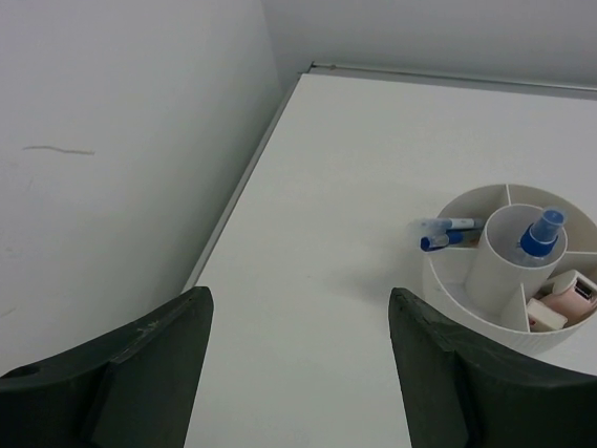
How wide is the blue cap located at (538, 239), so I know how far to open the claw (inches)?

That'd be about 0.8 inches.

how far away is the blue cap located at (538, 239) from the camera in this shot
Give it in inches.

That's 12.1 inches.

